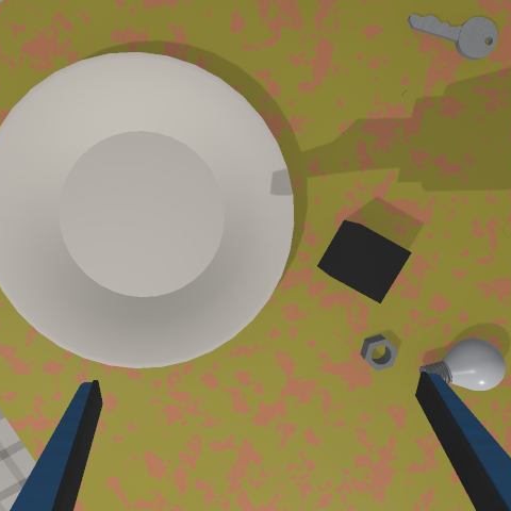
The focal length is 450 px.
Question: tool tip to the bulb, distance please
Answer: 0.165 m

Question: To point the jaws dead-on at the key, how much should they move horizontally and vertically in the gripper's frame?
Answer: 0.113 m right, then 0.073 m up

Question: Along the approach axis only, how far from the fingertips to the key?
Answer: 0.163 m

